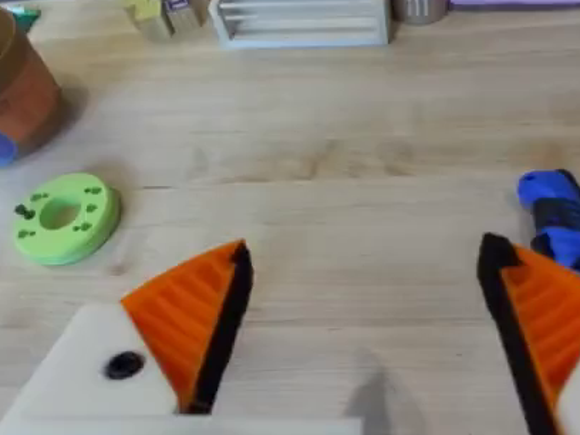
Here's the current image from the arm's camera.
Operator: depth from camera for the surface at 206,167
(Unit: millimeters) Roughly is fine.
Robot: Judging by eye, the surface at 206,167 is 509mm from the camera.
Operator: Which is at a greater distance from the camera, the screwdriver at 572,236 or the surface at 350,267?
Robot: Comparing the surface at 350,267 and the screwdriver at 572,236, the more distant object is the surface at 350,267.
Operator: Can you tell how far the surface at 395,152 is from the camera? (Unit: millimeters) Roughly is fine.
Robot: The photo places the surface at 395,152 at a depth of 469mm.
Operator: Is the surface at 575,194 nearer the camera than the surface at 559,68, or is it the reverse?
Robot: Comparing the surface at 575,194 and the surface at 559,68, the smaller distance from the camera belongs to the surface at 575,194.
